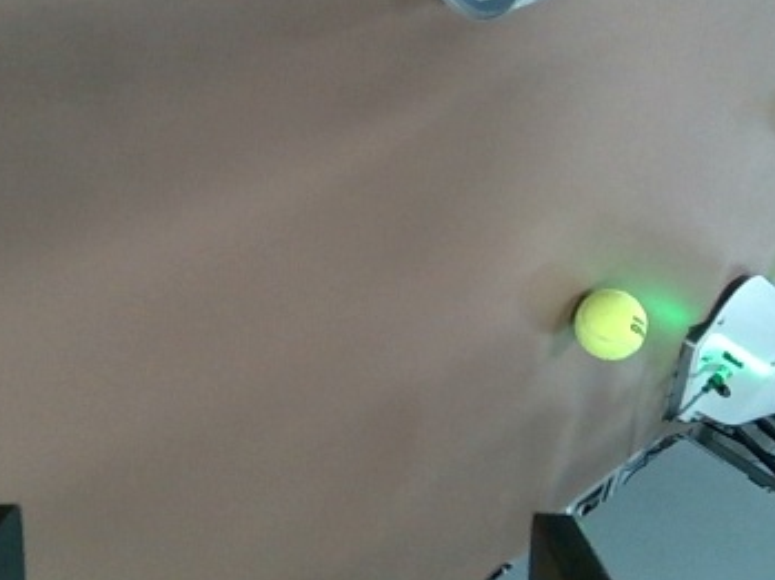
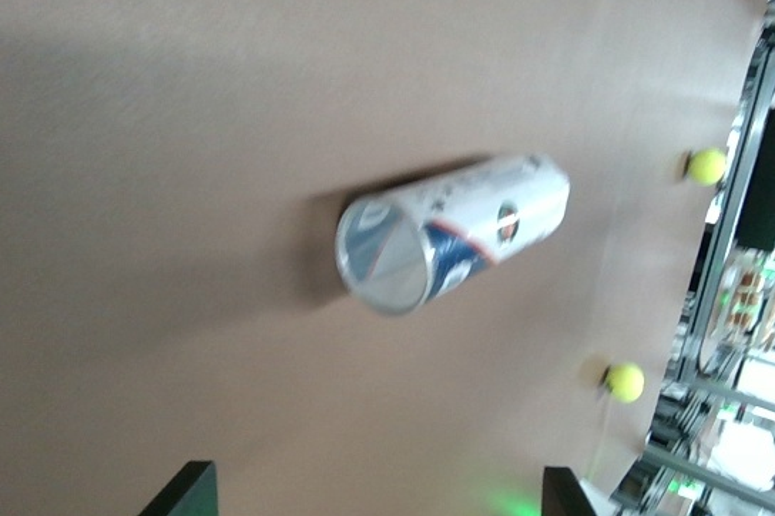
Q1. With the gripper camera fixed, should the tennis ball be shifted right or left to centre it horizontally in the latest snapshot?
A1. left

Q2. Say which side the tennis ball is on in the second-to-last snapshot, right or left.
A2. right

